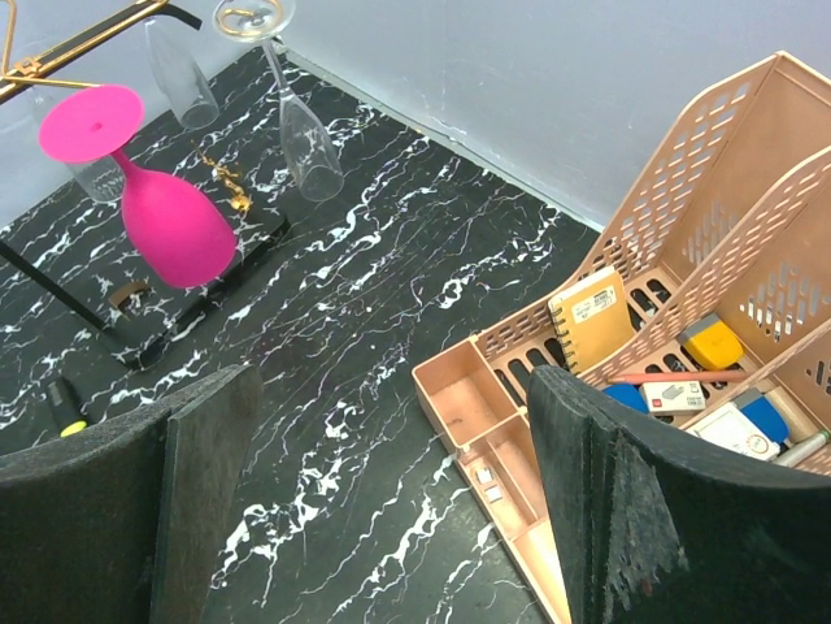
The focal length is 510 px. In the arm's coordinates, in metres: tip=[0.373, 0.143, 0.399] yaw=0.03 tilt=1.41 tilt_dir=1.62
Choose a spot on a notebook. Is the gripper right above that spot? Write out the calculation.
Notebook: pixel (590, 312)
Where the gripper would land: (440, 541)
Error right in the image ~ 0.156 m
Error up in the image ~ 0.192 m
Image right, in the arm's axes = (cos(yaw), sin(yaw)) = (cos(0.03), sin(0.03)) = (1.000, 0.030)
Image up, in the arm's axes = (-sin(yaw), cos(yaw)) = (-0.030, 1.000)
Move = error right * image right + error up * image up = 0.156 * (1.000, 0.030) + 0.192 * (-0.030, 1.000) = (0.150, 0.197) m
Goal = tip + move = (0.373, 0.143) + (0.150, 0.197) = (0.523, 0.340) m
Length of the move = sqrt(0.150**2 + 0.197**2) = 0.248 m
Lined up (within 0.02 m)? 0.248 >= 0.02, so no
